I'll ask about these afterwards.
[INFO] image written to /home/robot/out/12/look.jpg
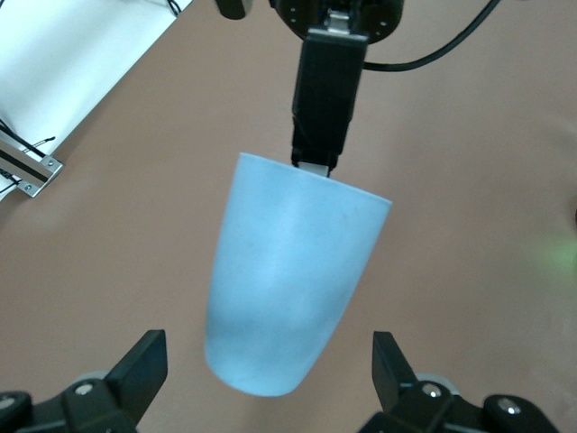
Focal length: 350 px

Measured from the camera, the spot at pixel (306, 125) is eighteen centimetres away.
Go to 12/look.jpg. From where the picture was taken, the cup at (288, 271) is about sixteen centimetres away.
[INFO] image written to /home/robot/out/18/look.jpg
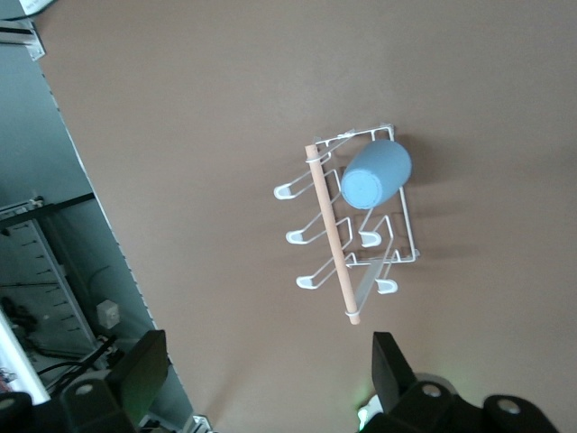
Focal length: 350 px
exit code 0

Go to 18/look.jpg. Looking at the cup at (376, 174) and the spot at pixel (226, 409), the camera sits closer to the cup at (376, 174).
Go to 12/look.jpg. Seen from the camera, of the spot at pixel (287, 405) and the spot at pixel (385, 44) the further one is the spot at pixel (385, 44).
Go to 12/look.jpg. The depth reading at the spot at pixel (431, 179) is sixty-nine centimetres.
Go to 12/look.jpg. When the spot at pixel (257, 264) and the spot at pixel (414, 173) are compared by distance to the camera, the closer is the spot at pixel (257, 264).
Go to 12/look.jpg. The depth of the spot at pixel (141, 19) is seventy-five centimetres.
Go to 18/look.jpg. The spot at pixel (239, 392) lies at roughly ninety-four centimetres from the camera.
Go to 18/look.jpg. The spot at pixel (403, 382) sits eleven centimetres from the camera.
